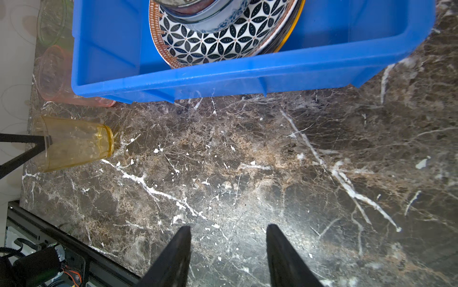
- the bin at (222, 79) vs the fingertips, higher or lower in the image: higher
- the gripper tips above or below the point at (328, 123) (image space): below
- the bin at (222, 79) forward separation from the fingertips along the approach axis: 9 cm
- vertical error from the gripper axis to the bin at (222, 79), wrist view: up: 7 cm
